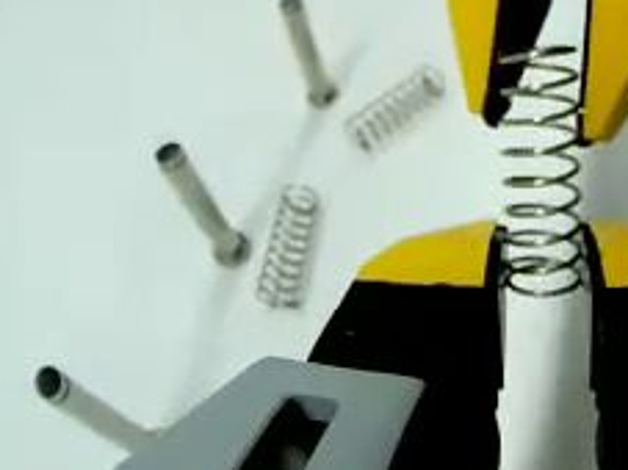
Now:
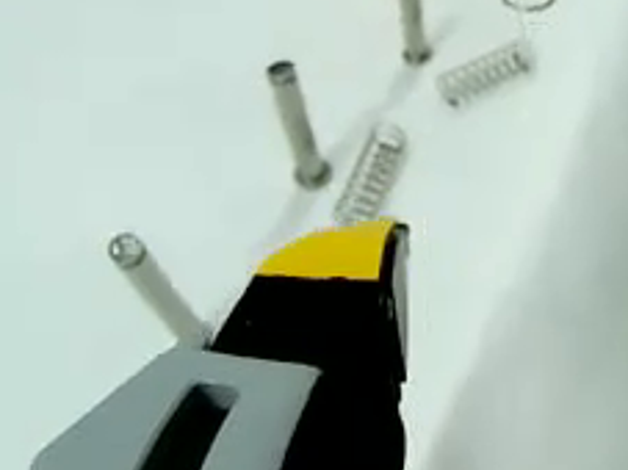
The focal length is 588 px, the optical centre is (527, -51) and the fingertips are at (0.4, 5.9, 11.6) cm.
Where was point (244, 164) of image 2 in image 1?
[163, 251]
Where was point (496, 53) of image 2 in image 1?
[403, 85]
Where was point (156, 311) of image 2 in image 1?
[93, 429]
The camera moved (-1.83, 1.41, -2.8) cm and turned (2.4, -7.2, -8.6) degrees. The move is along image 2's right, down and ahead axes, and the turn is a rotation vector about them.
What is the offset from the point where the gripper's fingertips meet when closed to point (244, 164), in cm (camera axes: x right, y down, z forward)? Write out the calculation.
In image 1: (163, 251)
Lens distortion: too large to triangulate
Depth ≈ 23.0 cm
Right of the camera ≈ -12.7 cm
Down from the camera ≈ 9.7 cm
From the fingertips = (right, down, depth) - fingertips = (-12.7, 9.7, 23.0) - (0.4, 5.9, 11.6) = (-13.1, 3.8, 11.4) cm
Between the fingers? no
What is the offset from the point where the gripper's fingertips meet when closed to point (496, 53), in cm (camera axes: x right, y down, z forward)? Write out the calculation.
In image 1: (403, 85)
Lens distortion: small
With the camera's turn undone = (403, 85) rotated by (-2.4, 7.2, 8.6) degrees = (457, 94)
Disparity in y = 94 - 53 = 41 px
Pixels from centre = 94 - (-51) = 145 px
Depth = (focal length * move down - pixels from centre * move ahead) / disparity = (588 * 1.41 - 145 * (-2.8)) / 41 = (829.08 - (-406)) / 41 = 1235.08 / 41 = 30.1 cm
Right of the camera = (x - centre x) * depth / focal length = (496 - 527) * 30.1 / 588 = -1.6 cm
Down from the camera = (y - centre y) * depth / focal length = (53 - (-51)) * 30.1 / 588 = 5.3 cm
From the fingertips = (right, down, depth) - fingertips = (-1.6, 5.3, 30.1) - (0.4, 5.9, 11.6) = (-2.0, -0.6, 18.5) cm
Between the fingers? no
